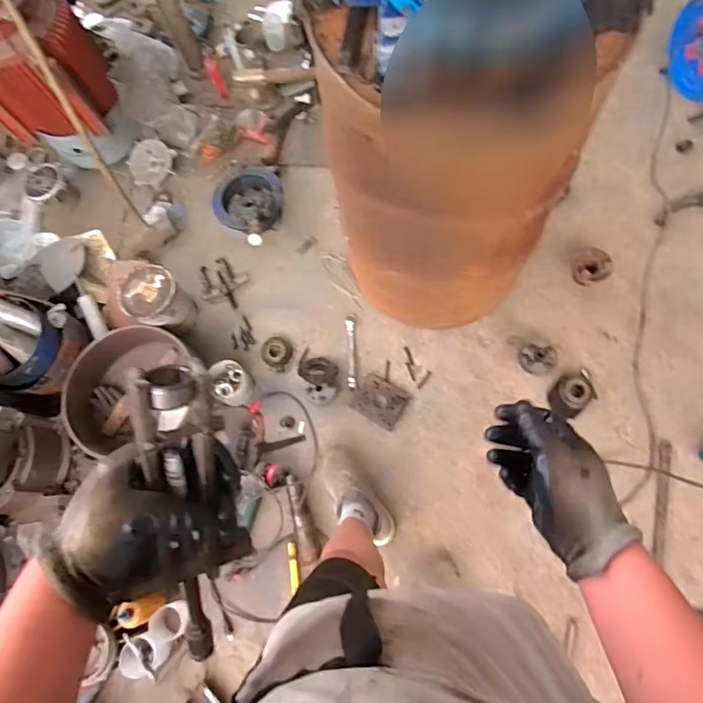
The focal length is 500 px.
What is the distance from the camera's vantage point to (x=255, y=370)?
1672 mm

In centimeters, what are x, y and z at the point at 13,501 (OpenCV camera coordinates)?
(-98.5, 43.7, 145.7)

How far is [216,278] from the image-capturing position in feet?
5.787

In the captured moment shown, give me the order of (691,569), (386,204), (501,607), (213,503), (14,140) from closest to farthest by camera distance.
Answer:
(213,503)
(501,607)
(386,204)
(691,569)
(14,140)

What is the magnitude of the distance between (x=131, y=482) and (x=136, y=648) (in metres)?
1.239

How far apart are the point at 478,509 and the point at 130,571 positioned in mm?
1244

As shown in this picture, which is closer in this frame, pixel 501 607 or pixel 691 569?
pixel 501 607

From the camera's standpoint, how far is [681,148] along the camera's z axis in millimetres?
1859

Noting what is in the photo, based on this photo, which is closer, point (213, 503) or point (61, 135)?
point (213, 503)

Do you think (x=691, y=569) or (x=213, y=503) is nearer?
(x=213, y=503)

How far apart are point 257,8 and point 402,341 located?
1.658 meters

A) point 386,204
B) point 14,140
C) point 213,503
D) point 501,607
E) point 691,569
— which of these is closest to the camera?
point 213,503

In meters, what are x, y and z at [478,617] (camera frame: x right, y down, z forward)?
(0.128, 0.268, 0.504)

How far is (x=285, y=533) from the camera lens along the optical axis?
1.468 metres

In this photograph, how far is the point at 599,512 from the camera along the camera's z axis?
1.342 ft

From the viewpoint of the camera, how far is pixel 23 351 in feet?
4.924

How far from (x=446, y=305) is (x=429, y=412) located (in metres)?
0.356

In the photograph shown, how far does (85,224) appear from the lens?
1.972 metres

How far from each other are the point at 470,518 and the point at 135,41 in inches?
81.15

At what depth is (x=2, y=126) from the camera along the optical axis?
1853 mm

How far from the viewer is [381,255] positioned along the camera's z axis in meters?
1.326

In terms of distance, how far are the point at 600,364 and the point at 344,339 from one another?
0.826 m

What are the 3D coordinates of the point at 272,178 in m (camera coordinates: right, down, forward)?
(-0.278, -0.606, 1.752)
